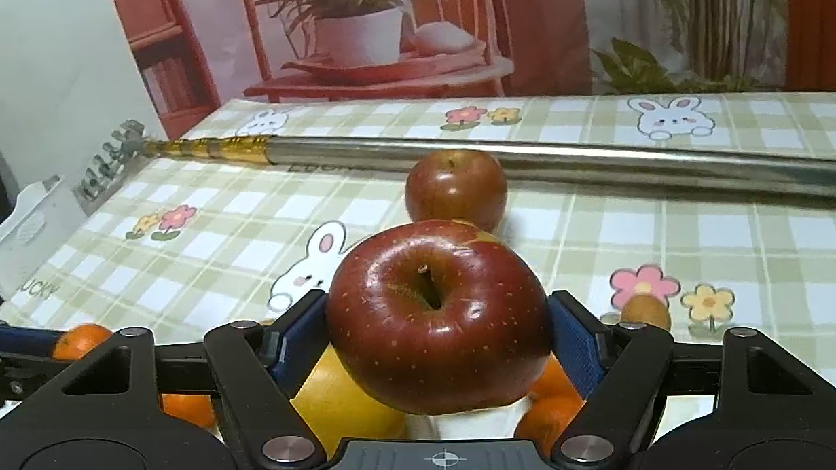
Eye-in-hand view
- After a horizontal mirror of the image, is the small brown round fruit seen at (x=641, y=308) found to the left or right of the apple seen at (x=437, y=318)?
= left
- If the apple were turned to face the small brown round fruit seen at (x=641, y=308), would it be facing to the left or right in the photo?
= right
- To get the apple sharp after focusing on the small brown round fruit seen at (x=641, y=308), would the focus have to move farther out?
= no
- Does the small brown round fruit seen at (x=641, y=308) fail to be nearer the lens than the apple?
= yes
